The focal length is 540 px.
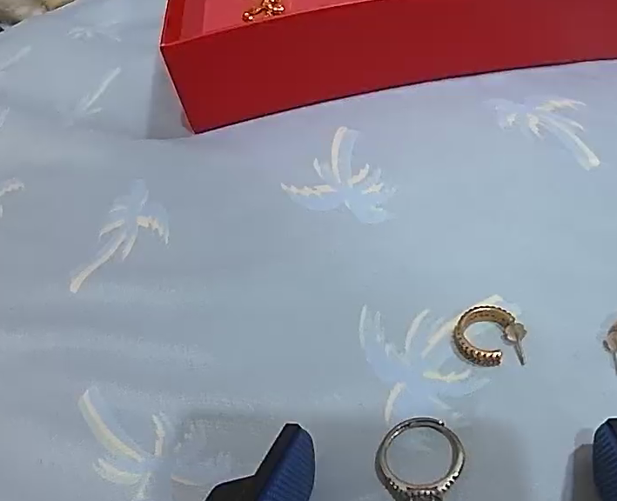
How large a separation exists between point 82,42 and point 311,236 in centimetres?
26.0

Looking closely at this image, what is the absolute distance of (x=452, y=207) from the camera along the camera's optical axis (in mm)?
175

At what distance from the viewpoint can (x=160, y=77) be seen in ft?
0.906

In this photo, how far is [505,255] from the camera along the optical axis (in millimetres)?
157

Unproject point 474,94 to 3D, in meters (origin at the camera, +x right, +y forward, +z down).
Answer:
(0.070, 0.220, -0.070)

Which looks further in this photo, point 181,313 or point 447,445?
point 181,313

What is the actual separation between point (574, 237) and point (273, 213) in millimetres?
103

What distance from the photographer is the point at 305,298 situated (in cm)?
16.0

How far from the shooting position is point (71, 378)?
155 millimetres

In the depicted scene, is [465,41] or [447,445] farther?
[465,41]

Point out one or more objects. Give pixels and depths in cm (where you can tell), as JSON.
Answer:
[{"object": "silver ring", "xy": [419, 470]}, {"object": "red tray", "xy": [414, 63], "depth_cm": 22.3}]

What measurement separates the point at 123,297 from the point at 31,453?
0.198 ft

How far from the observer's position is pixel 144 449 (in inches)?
5.28

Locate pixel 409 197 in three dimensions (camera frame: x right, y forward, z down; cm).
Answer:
(3.4, 18.2, -1.9)

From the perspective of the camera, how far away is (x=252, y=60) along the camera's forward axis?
0.211 m

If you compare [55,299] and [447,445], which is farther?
[55,299]

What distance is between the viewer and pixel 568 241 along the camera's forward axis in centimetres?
15.6

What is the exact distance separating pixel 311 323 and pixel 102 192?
0.397 feet
